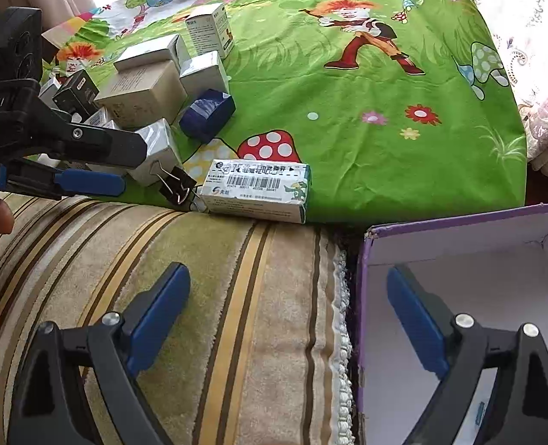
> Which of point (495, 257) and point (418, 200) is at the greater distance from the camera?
point (495, 257)
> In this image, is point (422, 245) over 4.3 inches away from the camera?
yes
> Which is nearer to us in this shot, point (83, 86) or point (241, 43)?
point (83, 86)
